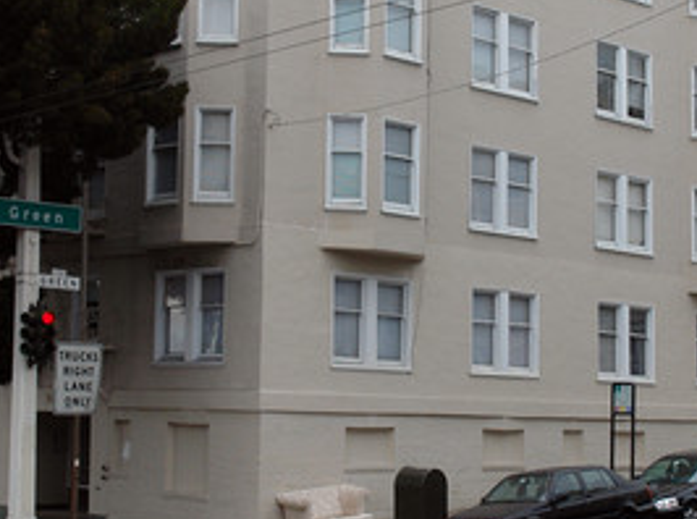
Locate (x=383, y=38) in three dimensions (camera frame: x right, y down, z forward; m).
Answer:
(0.66, -4.15, 30.56)

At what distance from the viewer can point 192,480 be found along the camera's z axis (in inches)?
1186

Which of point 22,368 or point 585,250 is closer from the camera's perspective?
point 22,368

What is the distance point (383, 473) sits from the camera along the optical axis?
101 feet

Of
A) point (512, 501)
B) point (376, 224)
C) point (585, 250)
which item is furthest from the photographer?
point (585, 250)

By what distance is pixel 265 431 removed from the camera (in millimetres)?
28761

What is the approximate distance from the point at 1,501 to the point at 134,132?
1057cm

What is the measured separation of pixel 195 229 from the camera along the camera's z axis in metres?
29.4

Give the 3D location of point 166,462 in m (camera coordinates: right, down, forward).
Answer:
(-3.37, 3.74, 30.51)

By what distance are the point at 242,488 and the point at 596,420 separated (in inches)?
380

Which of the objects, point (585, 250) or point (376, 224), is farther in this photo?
point (585, 250)

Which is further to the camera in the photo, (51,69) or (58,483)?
(58,483)

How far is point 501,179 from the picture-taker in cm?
3343

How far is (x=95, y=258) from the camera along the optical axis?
106 ft

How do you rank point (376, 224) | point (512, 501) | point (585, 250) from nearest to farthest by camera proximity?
1. point (512, 501)
2. point (376, 224)
3. point (585, 250)

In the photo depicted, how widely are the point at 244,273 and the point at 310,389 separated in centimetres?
237

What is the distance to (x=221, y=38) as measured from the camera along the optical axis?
30002 mm

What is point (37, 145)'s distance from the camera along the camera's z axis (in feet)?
88.0

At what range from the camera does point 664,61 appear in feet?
124

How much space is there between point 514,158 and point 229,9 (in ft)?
23.8

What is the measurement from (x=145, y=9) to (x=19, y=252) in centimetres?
478

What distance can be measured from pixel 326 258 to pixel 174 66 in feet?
14.9

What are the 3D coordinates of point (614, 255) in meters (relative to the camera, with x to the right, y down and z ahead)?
(5.86, -0.10, 36.36)
